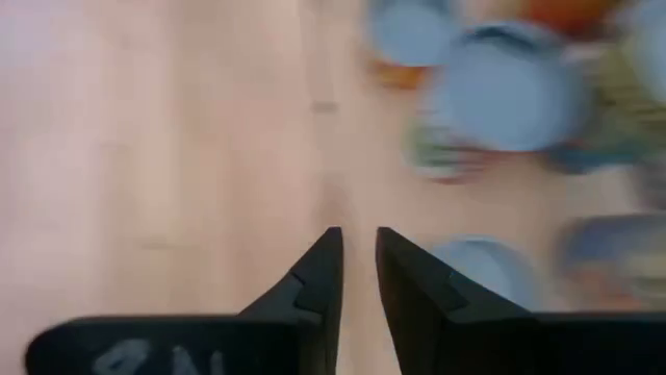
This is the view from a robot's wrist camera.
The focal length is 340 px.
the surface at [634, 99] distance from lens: 0.15m
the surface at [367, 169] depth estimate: 0.38m
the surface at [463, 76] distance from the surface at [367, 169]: 0.23m
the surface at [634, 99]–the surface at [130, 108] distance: 0.45m
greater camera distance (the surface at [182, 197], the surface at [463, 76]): The surface at [182, 197]
